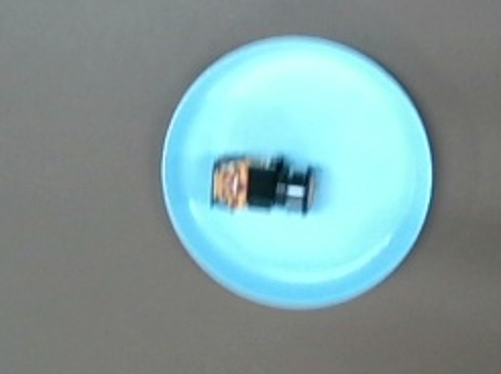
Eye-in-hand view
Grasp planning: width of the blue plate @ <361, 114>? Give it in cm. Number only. 18.6
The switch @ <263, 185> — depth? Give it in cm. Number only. 53.0
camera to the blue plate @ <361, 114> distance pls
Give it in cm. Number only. 53.8
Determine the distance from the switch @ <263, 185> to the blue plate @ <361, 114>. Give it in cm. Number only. 8.2
